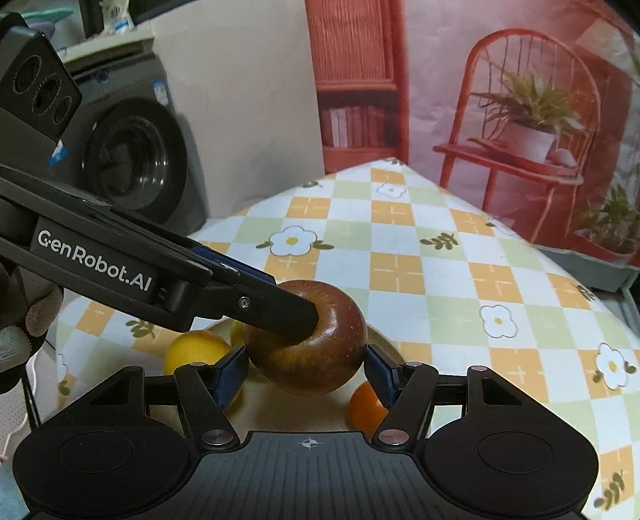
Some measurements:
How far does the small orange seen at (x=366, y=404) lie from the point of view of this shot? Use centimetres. 17.1 cm
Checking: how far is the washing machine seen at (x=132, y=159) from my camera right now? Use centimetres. 93.6 cm
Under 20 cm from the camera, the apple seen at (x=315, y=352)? Yes
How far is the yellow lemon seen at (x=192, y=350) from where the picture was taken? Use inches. 7.2 in
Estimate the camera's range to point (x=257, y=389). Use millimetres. 217 mm
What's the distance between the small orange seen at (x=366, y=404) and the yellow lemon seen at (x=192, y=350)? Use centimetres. 11.8 cm
